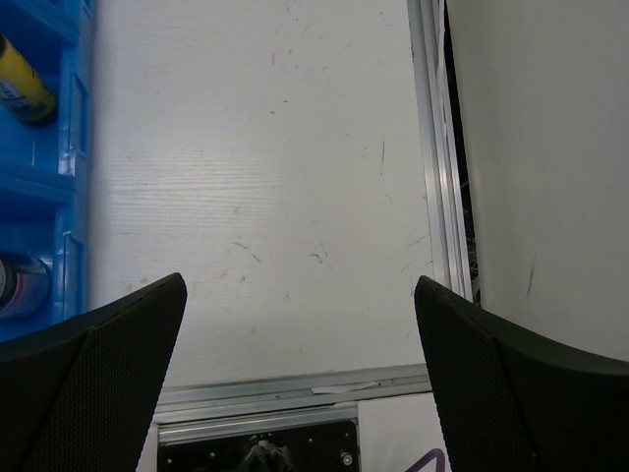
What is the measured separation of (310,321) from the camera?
0.422 metres

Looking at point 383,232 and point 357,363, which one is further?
point 383,232

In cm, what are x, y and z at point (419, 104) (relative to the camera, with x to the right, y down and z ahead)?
(13.6, -17.9, 50.1)

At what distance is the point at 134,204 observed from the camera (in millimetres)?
396

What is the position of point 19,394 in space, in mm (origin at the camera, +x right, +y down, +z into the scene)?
(-51, 27, 66)

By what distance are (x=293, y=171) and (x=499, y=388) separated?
0.384 m

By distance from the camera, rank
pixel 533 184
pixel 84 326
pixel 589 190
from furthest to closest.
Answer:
pixel 533 184, pixel 589 190, pixel 84 326

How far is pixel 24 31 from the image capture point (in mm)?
330

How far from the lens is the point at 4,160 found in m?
0.281

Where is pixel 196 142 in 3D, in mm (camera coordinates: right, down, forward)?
(-130, -109, 421)

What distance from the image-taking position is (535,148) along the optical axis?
1.429 feet

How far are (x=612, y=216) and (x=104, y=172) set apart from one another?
0.495 m

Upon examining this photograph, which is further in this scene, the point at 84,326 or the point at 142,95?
the point at 142,95

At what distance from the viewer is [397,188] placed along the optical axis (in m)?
0.471

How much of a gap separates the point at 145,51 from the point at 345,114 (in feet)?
0.774

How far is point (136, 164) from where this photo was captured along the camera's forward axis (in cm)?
40.2

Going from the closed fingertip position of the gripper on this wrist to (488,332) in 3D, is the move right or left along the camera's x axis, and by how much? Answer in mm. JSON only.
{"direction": "right", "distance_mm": 47}

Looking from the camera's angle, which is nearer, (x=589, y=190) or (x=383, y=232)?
(x=589, y=190)

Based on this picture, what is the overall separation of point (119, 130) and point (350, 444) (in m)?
0.415

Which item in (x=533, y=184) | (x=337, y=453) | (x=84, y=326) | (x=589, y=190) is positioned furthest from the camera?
(x=533, y=184)

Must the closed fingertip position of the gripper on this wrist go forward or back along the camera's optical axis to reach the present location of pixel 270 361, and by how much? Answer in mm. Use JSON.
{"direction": "forward", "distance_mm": 256}

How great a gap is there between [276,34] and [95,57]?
20.4cm

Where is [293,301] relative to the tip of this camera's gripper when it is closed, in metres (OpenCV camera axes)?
(-0.017, 0.048, 0.271)

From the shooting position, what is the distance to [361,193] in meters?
0.459

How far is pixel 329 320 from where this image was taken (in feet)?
1.402

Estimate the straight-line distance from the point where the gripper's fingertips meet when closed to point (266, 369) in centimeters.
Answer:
28.3

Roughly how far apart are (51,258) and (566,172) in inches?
20.63
